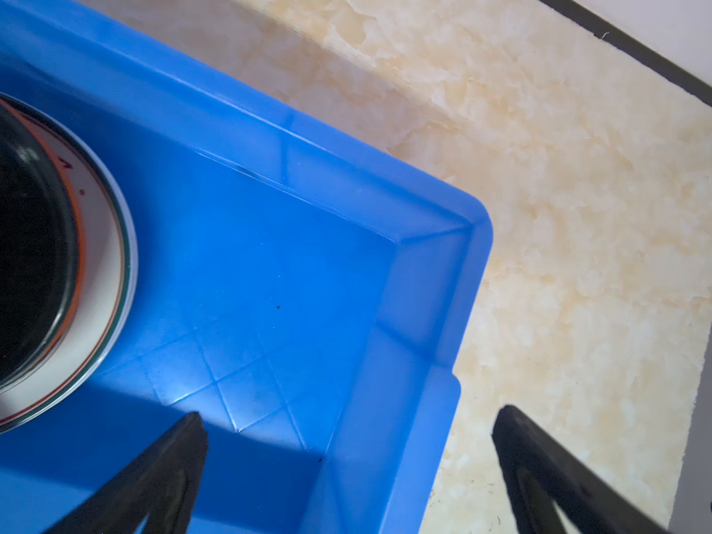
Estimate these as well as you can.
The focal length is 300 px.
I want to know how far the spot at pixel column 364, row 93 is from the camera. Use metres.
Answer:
0.23 metres.
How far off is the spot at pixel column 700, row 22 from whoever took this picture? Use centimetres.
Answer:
29 centimetres.
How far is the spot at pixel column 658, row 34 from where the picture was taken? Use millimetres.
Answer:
305 millimetres.
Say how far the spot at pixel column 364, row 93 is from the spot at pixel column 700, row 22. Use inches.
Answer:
14 inches.
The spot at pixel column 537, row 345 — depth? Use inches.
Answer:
10 inches.
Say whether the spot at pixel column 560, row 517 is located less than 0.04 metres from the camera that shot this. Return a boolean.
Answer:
False
